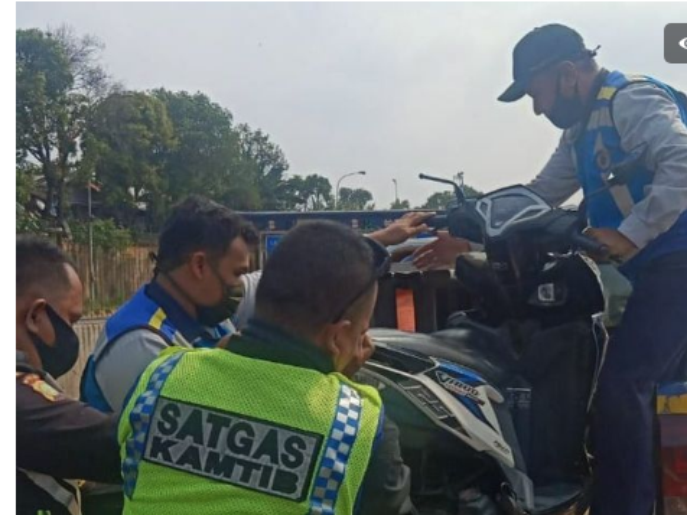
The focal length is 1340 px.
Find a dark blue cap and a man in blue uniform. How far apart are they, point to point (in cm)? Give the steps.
Dark blue cap: at (541, 55), depth ≈ 333.3 cm
Man in blue uniform: at (632, 232), depth ≈ 319.8 cm
Offset in the image plane ≈ 49.1 cm
Depth offset = 333.3 - 319.8 = 13.5 cm
Distance = sqrt(offset in the image plane^2 + depth offset^2) = sqrt(49.1^2 + 13.5^2) = 50.9 cm
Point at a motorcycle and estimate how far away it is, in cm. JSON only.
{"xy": [501, 377], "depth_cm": 327.1}
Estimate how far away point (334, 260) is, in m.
2.655
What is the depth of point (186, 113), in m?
3.454
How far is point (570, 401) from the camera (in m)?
3.255
